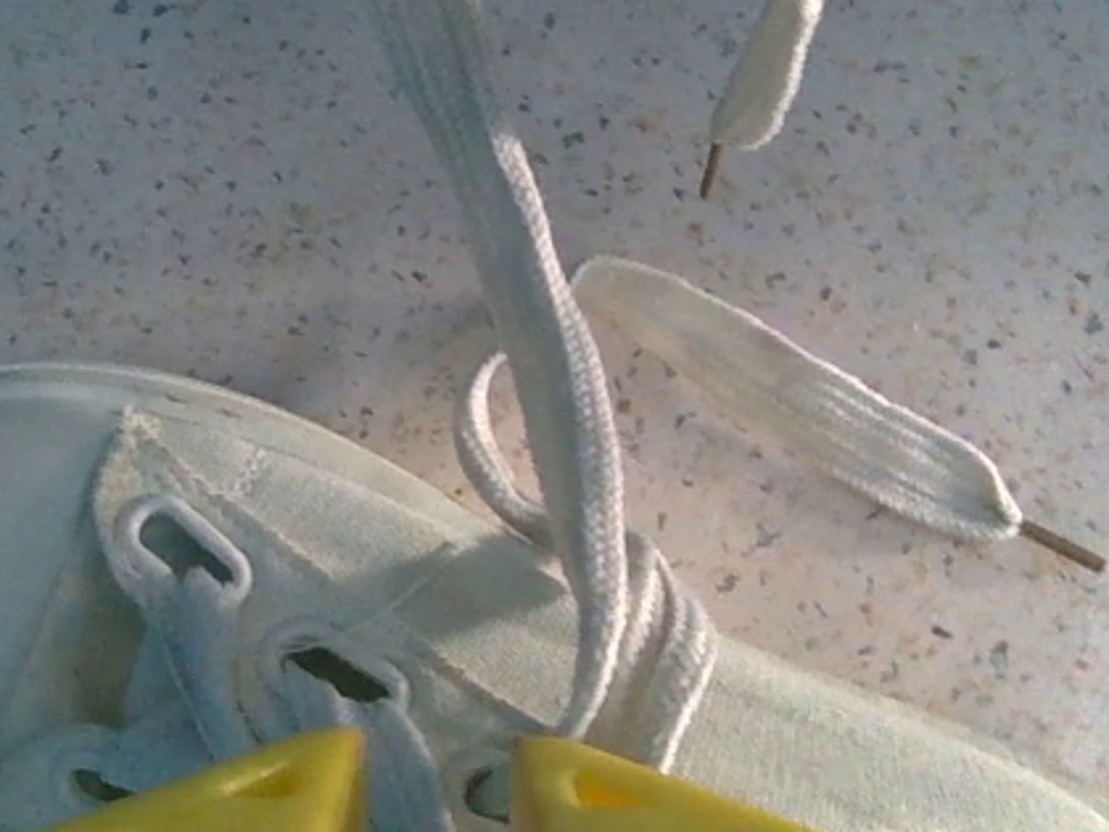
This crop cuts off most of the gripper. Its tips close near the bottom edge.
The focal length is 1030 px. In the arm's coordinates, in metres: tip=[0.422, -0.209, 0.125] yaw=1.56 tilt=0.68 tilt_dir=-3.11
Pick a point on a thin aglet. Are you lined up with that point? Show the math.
Thin aglet: at (1065, 550)
Where the gripper would land if it went straight down: (451, 740)
Error right in the picture ≈ 0.120 m
Error up in the picture ≈ 0.031 m
Picture right, in the arm's axes = (cos(yaw), sin(yaw)) = (cos(1.56), sin(1.56)) = (0.011, 1.000)
Picture up, in the arm's axes = (-sin(yaw), cos(yaw)) = (-1.000, 0.011)
Move = error right × picture right + error up × picture up = 0.120 × (0.011, 1.000) + 0.031 × (-1.000, 0.011) = (-0.030, 0.120) m
New position = tip + move = (0.422, -0.209) + (-0.030, 0.120) = (0.392, -0.089) m
Distance to move = √((-0.030)² + 0.120²) = 0.124 m
Lined up (within 0.02 m)? 0.124 ≥ 0.02, so no
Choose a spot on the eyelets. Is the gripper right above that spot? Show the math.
Eyelets: at (344, 669)
Where the gripper would land if it went straight down: (451, 740)
Error right in the picture ≈ -0.016 m
Error up in the picture ≈ 0.010 m
Picture right, in the arm's axes = (cos(yaw), sin(yaw)) = (cos(1.56), sin(1.56)) = (0.011, 1.000)
Picture up, in the arm's axes = (-sin(yaw), cos(yaw)) = (-1.000, 0.011)
Move = error right × picture right + error up × picture up = -0.016 × (0.011, 1.000) + 0.010 × (-1.000, 0.011) = (-0.010, -0.016) m
New position = tip + move = (0.422, -0.209) + (-0.010, -0.016) = (0.412, -0.225) m
Distance to move = √((-0.010)² + (-0.016)²) = 0.019 m
Lined up (within 0.02 m)? 0.019 < 0.02, so yes
